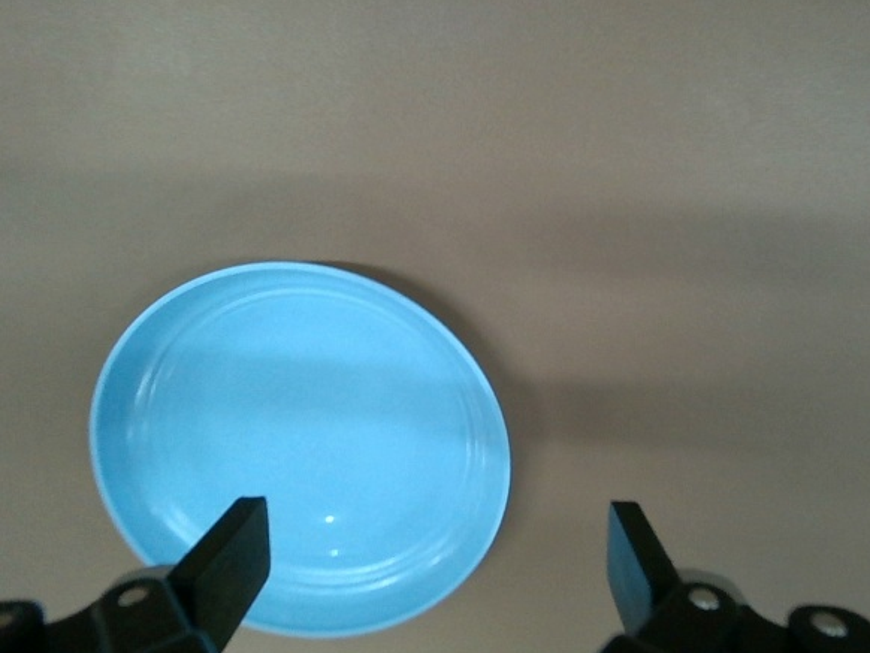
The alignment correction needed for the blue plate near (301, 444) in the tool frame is 8.0 cm to the left and 2.7 cm down.
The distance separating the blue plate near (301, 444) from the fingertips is 15.3 cm.
